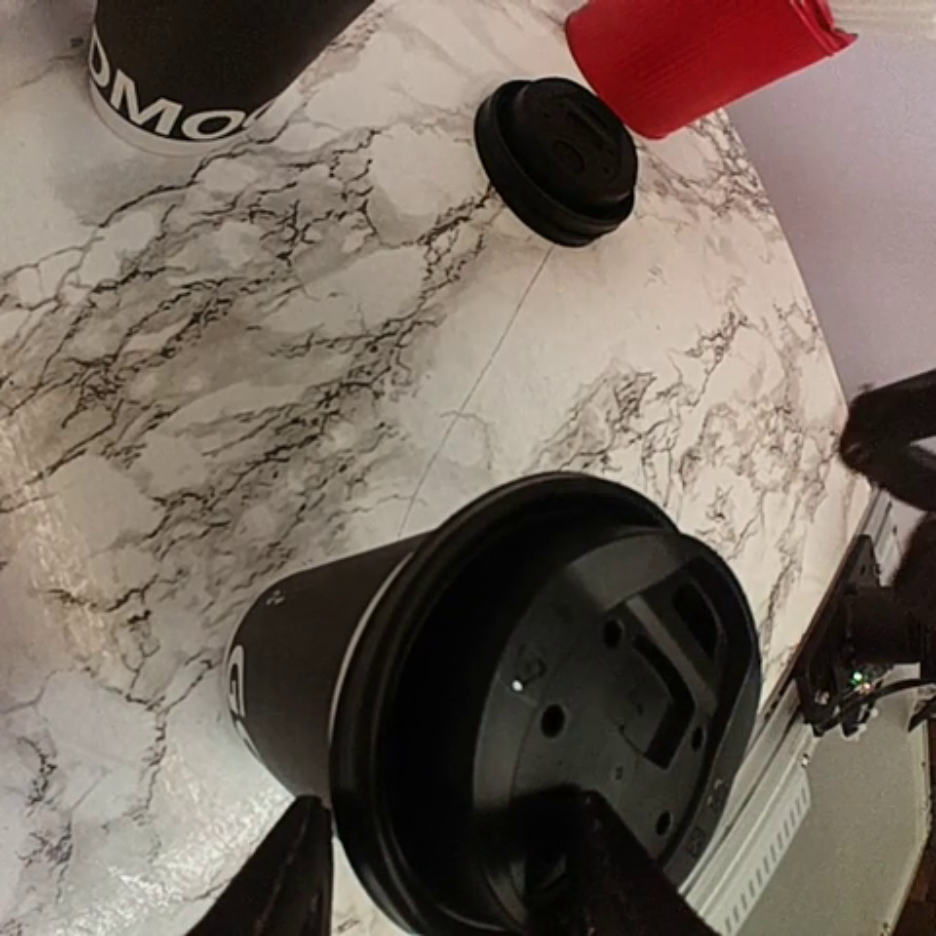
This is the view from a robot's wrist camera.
### If the red cup were slid sideways to the nearer side edge of the photo, which edge would it reach, left or right?
right

### Is the strip of image to the left of the red cup wider than the strip to its right?
yes

